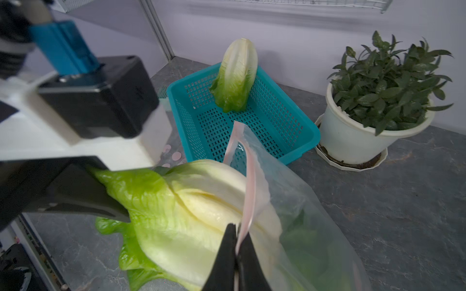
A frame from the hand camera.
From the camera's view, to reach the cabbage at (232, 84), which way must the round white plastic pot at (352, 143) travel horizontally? left
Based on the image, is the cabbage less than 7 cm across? No.
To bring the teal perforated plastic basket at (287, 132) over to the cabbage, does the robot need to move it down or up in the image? up
